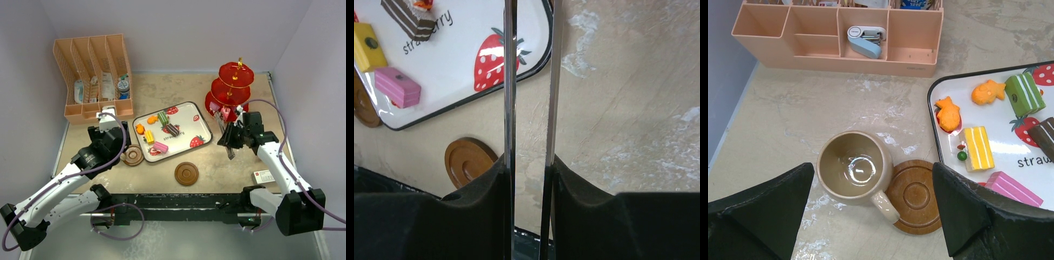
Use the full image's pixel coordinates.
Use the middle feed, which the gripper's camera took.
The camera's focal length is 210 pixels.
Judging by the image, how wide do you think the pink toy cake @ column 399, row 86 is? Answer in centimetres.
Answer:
4.2
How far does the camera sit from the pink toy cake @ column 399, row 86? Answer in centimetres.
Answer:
29.8
